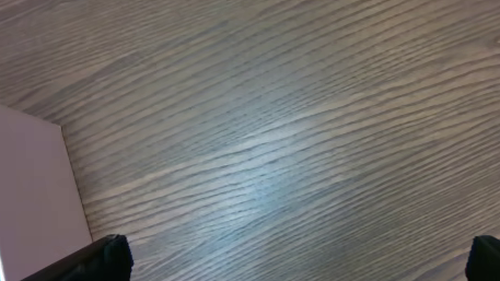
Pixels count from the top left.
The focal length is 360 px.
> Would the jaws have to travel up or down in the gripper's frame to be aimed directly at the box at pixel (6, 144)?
Down.
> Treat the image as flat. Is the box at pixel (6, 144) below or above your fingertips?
Above.
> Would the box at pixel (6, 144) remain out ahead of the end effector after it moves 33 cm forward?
No.
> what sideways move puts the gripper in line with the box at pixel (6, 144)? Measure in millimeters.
204 mm left.
